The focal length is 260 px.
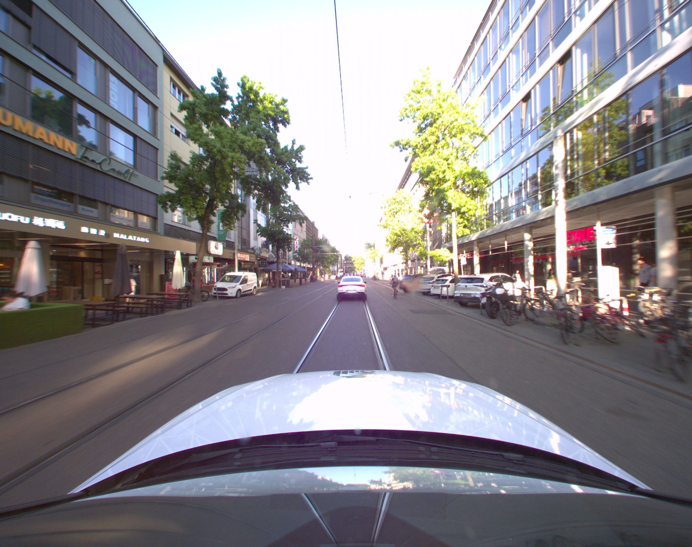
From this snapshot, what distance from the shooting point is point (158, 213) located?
17.4 m

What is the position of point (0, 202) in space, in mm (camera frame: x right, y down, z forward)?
(-10904, -2117, 8049)

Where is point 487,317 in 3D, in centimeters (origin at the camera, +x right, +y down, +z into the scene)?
(508, 167, 965)

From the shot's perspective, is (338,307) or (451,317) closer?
(451,317)

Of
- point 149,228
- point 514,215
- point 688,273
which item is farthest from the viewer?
point 149,228

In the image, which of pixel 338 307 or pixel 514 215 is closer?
pixel 338 307

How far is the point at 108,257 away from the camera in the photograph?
14666mm

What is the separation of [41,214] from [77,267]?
736cm

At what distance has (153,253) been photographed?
1718 cm

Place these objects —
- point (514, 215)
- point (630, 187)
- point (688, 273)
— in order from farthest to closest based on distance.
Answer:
point (514, 215) > point (688, 273) > point (630, 187)

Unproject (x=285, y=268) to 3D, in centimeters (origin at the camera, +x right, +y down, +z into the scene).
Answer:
(-867, -48, 3428)

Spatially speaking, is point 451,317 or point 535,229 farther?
point 535,229

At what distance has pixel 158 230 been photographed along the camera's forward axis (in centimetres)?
1741

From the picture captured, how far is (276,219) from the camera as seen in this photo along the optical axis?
3114 cm

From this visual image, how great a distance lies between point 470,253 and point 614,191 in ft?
50.3

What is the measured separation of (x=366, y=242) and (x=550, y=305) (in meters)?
67.1

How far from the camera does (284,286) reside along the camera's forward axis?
99.4ft

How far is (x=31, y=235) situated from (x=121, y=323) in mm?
6310

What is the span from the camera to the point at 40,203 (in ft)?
36.6

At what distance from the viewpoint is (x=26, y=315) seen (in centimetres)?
633

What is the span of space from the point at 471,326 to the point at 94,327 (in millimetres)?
12015

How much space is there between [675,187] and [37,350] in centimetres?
1795

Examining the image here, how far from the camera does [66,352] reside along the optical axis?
18.1 ft
